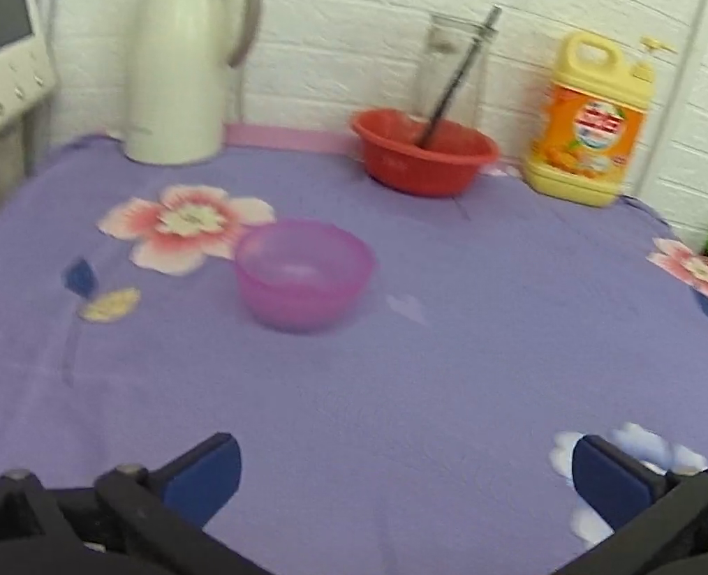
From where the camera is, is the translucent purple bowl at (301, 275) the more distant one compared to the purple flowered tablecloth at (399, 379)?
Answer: Yep.
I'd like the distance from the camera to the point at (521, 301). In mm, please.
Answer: 436mm.
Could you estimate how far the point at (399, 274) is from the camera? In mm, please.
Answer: 441mm.
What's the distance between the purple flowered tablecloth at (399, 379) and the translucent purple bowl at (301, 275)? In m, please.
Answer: 0.122m.
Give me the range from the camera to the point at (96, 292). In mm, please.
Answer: 360mm.
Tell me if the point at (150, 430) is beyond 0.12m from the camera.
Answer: Yep.
